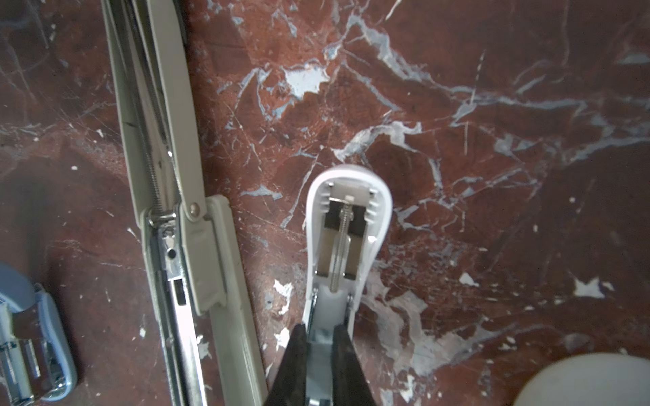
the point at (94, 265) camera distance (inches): 5.3
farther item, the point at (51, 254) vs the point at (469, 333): point at (51, 254)
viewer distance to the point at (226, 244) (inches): 4.5
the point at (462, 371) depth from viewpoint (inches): 4.3
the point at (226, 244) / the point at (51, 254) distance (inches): 4.7
